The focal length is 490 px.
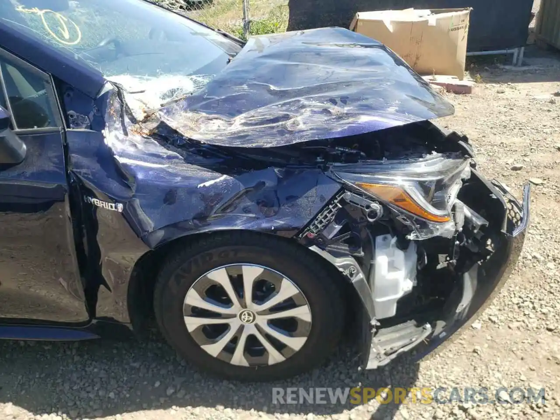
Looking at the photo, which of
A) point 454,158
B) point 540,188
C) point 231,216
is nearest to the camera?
point 231,216

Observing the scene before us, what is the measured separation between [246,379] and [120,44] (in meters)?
1.86

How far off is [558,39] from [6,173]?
9.95 m

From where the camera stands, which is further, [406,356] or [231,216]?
[406,356]

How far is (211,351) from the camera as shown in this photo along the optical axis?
221 centimetres

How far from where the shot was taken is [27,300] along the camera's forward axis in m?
2.23

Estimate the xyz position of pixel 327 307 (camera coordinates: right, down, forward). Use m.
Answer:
(0.19, 0.40, 2.03)

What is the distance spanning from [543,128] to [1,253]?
16.7 ft

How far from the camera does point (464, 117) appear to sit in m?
5.73

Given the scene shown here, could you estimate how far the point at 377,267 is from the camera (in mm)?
1996

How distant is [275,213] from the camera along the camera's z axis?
190cm

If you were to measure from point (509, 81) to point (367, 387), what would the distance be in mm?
6822

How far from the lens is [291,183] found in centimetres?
192

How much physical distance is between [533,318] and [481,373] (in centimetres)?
56

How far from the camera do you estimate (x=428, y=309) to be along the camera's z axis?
225 cm

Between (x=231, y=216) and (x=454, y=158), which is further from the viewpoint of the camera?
(x=454, y=158)

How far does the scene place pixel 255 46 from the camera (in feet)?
9.70

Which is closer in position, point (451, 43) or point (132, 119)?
point (132, 119)

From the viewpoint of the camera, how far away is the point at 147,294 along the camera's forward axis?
88.2 inches

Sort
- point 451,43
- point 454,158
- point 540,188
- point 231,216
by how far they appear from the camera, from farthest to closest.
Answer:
point 451,43 → point 540,188 → point 454,158 → point 231,216

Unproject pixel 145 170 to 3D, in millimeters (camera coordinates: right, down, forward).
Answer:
(-532, -155, 1957)

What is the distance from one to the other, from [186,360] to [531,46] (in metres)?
10.6

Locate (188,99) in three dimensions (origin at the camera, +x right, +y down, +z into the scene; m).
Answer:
(-0.42, -0.51, 2.29)
